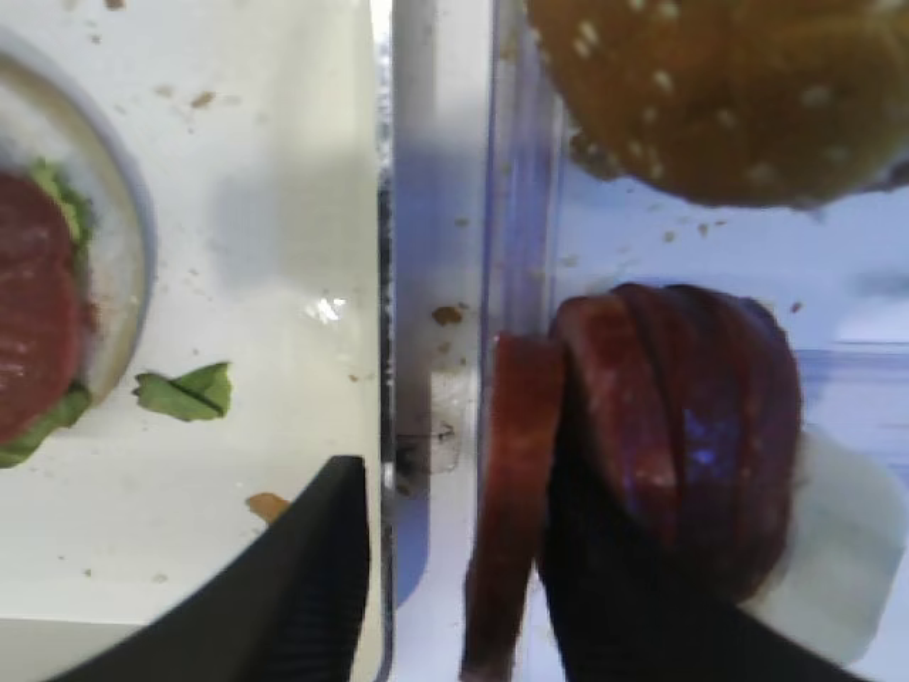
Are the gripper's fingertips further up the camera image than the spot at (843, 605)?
Yes.

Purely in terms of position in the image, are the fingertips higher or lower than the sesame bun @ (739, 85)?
Lower.

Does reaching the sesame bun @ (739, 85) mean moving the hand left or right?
Right.

